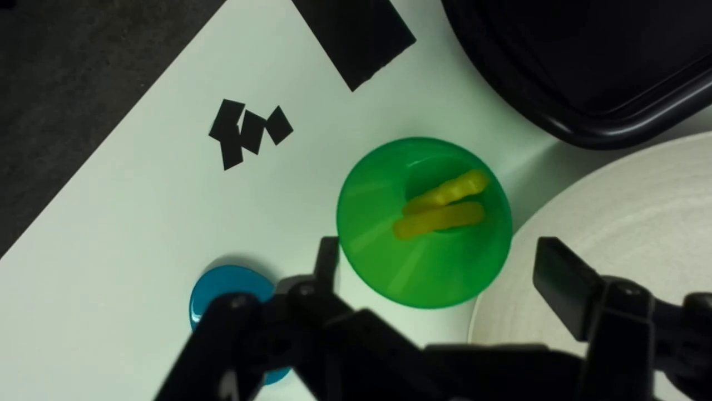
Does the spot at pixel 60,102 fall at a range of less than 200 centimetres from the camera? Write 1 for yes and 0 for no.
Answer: 1
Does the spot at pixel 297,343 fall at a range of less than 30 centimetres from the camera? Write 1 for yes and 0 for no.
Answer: 1
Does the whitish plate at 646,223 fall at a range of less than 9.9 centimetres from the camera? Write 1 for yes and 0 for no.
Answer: 0
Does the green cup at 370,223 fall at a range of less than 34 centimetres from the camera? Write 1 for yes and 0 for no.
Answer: 1
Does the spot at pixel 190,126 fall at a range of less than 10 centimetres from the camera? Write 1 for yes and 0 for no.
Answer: 0
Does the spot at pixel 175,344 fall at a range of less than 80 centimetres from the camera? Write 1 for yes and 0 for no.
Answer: 1
